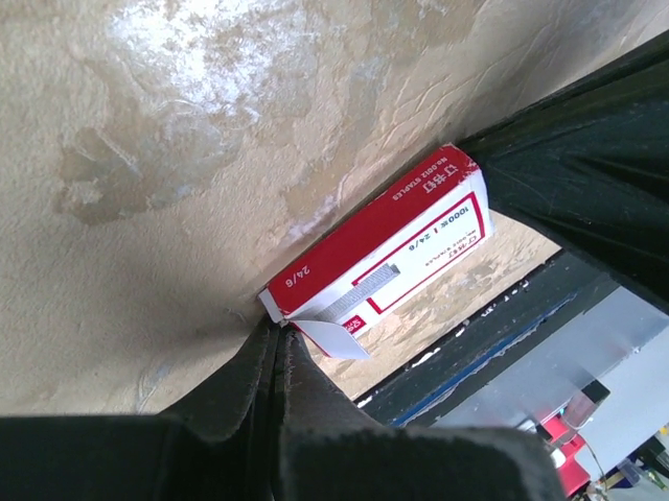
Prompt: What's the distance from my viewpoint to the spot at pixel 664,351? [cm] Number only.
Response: 221.2

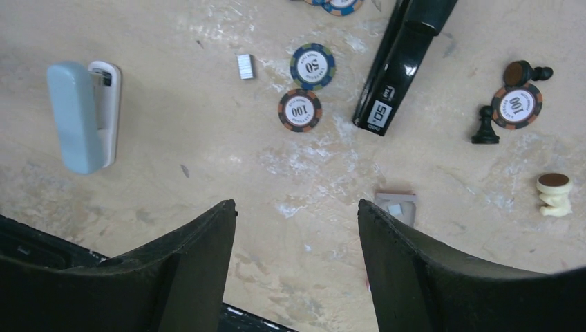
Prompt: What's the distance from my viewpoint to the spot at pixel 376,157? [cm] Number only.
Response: 28.2

